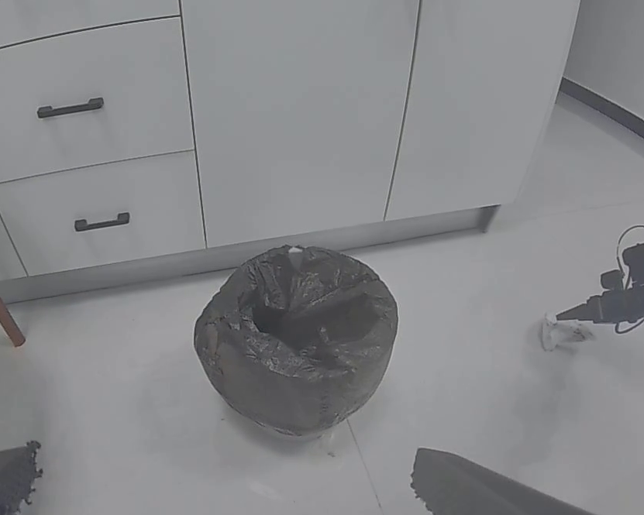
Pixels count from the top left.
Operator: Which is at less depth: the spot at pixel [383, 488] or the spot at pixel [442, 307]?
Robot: The spot at pixel [383, 488], it seems.
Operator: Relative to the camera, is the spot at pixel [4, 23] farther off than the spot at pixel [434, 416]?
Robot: no
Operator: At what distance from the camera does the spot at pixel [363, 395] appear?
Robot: Its depth is about 49.5 centimetres.
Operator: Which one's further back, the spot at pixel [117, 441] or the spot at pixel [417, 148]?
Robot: My answer is the spot at pixel [417, 148].
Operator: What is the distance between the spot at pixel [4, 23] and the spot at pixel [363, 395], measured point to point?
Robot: About 70.5 centimetres.
